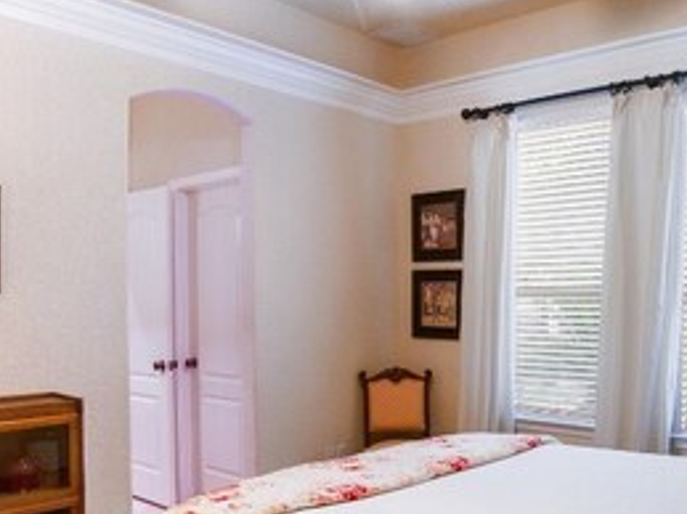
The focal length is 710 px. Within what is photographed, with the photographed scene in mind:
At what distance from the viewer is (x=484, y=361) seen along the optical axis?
398 cm

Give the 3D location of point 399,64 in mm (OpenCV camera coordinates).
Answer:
(416, -1277, 4841)

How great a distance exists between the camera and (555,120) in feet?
12.6

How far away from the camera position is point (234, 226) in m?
4.55

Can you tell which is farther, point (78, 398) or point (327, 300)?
point (327, 300)

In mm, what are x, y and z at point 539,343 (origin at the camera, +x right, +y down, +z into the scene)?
(1134, 496, 3873)

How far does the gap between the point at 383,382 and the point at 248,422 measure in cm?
84

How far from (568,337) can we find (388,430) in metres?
1.26

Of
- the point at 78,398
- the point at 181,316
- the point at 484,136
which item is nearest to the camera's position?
the point at 78,398

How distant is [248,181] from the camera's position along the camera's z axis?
4.07 meters

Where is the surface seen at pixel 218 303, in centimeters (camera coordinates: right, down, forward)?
(-72, 30, 463)

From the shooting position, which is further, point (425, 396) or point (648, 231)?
point (425, 396)

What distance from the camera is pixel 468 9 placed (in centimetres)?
409

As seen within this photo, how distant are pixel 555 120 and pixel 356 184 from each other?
1.31m

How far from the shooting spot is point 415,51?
4.77 meters

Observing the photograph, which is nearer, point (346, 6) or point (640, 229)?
point (640, 229)

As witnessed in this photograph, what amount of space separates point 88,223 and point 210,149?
56.1 inches

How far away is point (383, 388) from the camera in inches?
172

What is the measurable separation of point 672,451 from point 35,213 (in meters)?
3.10

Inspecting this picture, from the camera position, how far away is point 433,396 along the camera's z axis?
172 inches

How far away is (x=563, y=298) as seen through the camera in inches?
149

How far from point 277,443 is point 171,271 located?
1.46 m

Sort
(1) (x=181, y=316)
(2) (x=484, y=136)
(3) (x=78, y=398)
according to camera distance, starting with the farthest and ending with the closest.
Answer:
(1) (x=181, y=316), (2) (x=484, y=136), (3) (x=78, y=398)
